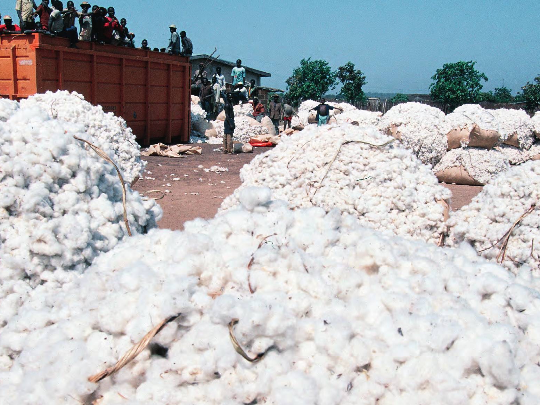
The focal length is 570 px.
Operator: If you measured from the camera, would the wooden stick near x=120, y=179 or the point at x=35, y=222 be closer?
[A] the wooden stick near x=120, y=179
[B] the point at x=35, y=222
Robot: B
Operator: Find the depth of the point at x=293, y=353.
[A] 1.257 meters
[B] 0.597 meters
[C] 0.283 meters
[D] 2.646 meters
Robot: D
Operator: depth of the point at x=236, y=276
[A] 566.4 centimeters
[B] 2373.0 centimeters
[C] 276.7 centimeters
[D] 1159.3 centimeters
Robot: C
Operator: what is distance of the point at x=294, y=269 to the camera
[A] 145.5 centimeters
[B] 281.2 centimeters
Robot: B
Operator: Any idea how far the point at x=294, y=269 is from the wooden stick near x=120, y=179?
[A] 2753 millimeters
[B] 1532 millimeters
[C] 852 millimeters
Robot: B
